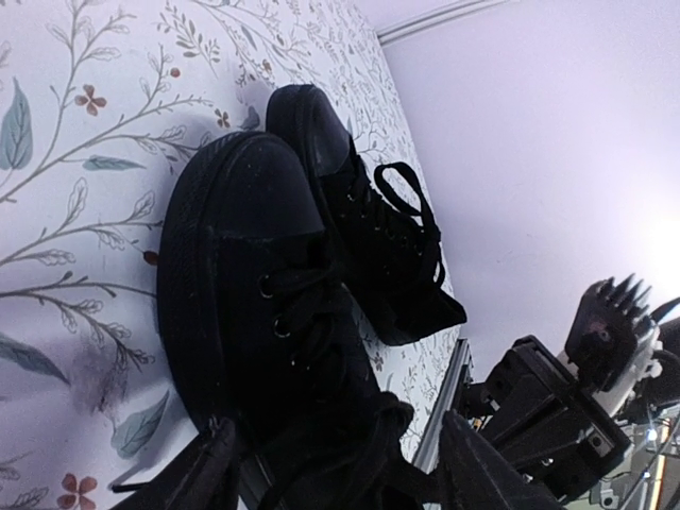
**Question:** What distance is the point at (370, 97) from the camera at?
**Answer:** Approximately 501 mm.

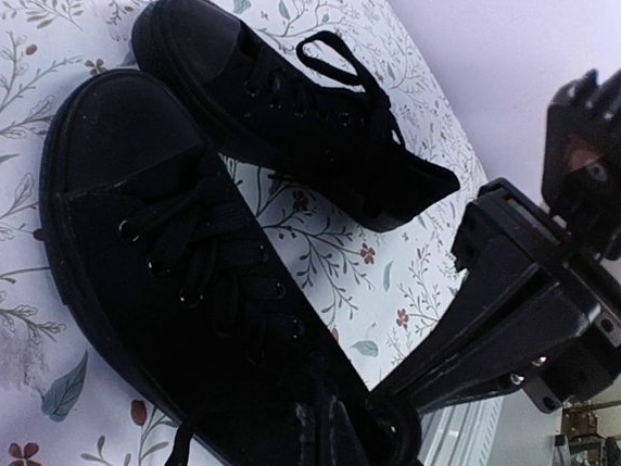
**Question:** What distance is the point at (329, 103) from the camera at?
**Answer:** Approximately 213 mm.

